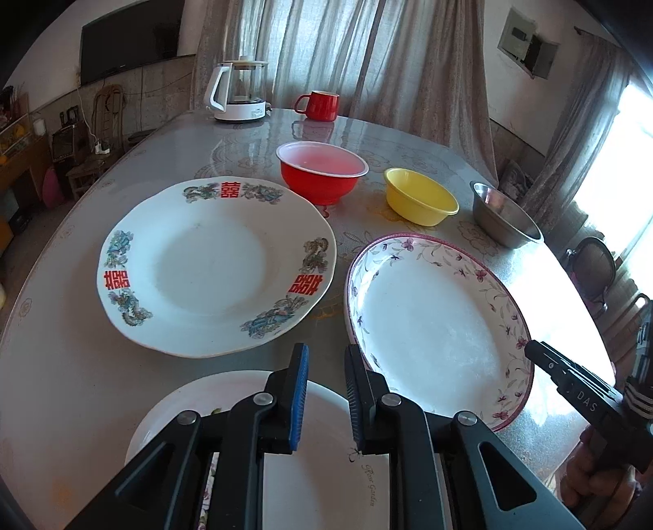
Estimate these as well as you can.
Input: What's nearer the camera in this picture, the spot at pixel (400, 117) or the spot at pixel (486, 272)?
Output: That would be the spot at pixel (486, 272).
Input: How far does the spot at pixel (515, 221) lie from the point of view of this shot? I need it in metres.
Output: The camera is 0.379 metres from the spot at pixel (515, 221).
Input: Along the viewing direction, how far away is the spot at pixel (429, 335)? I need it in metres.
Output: Depth: 0.201 metres.
